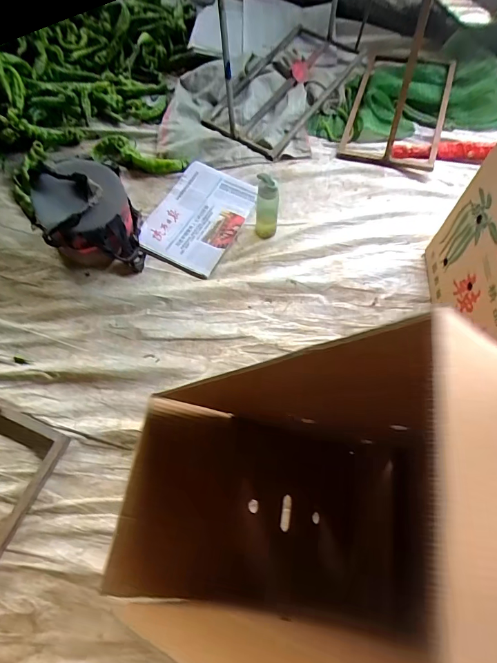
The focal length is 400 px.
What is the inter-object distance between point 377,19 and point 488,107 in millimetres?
547

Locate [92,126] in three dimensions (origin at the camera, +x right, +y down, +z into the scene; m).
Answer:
(-0.583, -0.765, 1.506)

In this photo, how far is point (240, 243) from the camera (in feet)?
4.340

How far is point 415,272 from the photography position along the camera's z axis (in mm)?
1264

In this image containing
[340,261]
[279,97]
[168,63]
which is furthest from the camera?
[168,63]

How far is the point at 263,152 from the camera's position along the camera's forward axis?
1.477 metres

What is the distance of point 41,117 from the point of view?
149.4cm

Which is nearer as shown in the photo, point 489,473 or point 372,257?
point 489,473

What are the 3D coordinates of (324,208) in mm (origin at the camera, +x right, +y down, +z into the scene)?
(262, -424, 1389)

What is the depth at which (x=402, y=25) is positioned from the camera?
1662 mm

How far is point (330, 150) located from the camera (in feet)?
4.976

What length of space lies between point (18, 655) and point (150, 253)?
103.5cm

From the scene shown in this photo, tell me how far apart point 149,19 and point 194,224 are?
1.033 meters

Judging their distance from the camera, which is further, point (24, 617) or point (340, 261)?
point (340, 261)

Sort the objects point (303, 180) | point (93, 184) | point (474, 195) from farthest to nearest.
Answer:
point (303, 180) > point (93, 184) > point (474, 195)

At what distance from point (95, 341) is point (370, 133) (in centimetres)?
123.4

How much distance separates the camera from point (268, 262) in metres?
1.280

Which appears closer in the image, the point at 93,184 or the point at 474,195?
the point at 474,195

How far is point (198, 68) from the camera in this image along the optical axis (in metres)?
1.635

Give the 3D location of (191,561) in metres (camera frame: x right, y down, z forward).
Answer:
(-0.100, 0.404, 0.711)

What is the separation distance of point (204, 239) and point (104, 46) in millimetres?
1073

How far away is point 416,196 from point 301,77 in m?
0.718

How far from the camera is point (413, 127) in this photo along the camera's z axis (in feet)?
5.006
